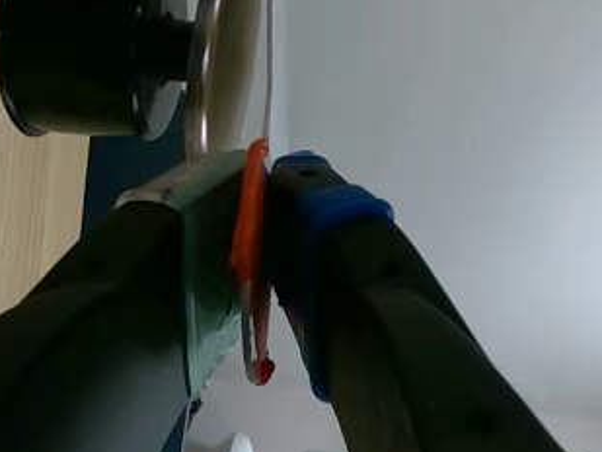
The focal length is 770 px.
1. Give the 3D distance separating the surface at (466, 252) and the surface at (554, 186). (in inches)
13.4 inches.
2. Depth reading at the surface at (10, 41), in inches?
5.3 inches.
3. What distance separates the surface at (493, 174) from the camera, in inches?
62.8 inches.
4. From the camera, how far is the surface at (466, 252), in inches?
74.0 inches.
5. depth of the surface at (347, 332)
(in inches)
3.7 inches.
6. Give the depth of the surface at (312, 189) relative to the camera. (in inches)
4.3 inches.
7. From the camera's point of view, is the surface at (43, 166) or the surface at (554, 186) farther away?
The surface at (554, 186).
